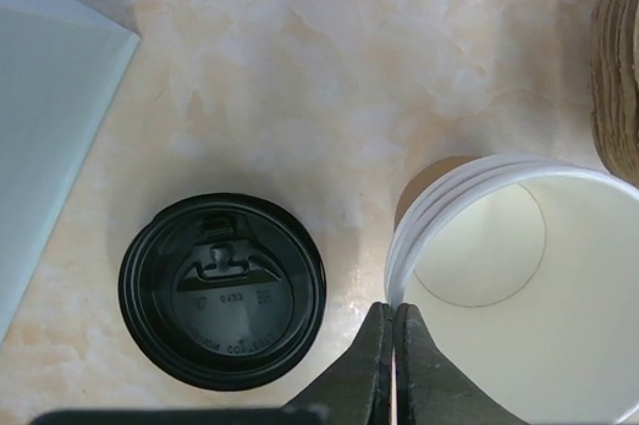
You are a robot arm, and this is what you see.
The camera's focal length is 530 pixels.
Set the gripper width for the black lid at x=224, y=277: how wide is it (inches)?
3.7 inches.

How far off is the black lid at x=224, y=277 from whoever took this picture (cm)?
24.9 centimeters.

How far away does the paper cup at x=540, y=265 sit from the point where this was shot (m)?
0.216 meters.

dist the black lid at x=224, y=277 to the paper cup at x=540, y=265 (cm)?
14.4 centimeters.

